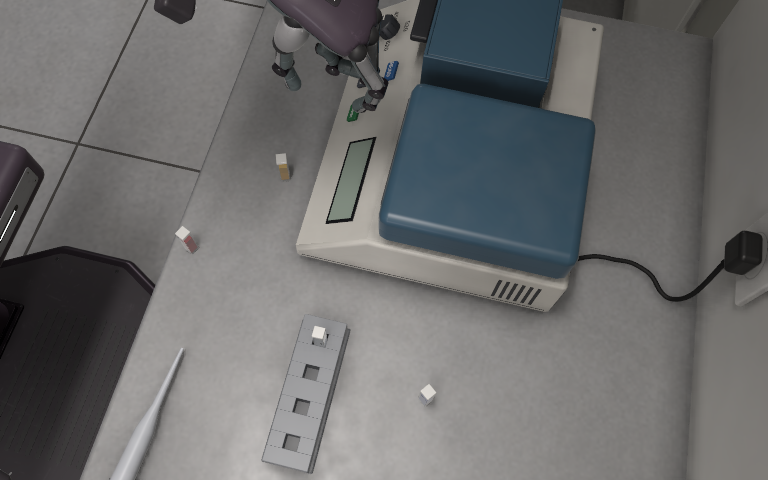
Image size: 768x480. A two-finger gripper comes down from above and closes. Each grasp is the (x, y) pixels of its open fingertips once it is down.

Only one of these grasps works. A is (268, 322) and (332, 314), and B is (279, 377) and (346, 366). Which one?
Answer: B

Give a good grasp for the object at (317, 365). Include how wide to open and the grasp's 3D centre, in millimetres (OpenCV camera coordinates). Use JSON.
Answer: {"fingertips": [[276, 385], [338, 400]], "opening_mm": 74, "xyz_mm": [-89, 177, 801]}

